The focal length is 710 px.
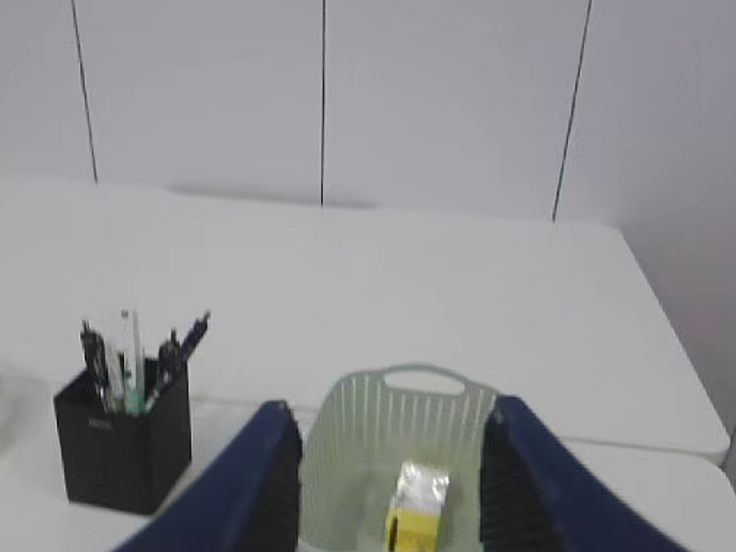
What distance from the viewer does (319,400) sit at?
720mm

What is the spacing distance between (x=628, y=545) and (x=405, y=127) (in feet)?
3.63

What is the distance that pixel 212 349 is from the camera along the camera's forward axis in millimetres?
802

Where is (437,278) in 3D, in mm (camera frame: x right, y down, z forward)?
(97, 3, 996)

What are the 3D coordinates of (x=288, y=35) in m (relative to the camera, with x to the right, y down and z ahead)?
(-0.123, -0.373, 1.118)

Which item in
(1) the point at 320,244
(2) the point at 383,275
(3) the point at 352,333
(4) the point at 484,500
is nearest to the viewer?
(4) the point at 484,500

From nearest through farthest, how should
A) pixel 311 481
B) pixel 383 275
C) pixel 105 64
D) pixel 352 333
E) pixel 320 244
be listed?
pixel 311 481 → pixel 352 333 → pixel 383 275 → pixel 320 244 → pixel 105 64

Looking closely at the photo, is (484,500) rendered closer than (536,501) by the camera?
No

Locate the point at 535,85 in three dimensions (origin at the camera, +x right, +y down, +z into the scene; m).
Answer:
(0.256, -0.291, 1.086)

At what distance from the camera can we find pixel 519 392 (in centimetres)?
75.0

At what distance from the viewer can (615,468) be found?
64.8 cm

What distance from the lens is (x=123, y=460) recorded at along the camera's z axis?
54.6cm

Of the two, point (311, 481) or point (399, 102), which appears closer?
point (311, 481)

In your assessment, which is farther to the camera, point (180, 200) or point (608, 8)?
point (180, 200)

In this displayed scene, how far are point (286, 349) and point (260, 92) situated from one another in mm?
532

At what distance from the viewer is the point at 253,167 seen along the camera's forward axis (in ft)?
4.05

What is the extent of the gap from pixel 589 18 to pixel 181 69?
2.102ft

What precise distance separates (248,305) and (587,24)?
25.14 inches

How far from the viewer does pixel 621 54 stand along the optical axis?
105.4 centimetres

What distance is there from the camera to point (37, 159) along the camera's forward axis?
1301mm

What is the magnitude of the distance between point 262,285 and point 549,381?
395 millimetres

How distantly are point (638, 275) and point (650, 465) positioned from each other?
17.41 inches

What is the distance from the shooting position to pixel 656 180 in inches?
44.68
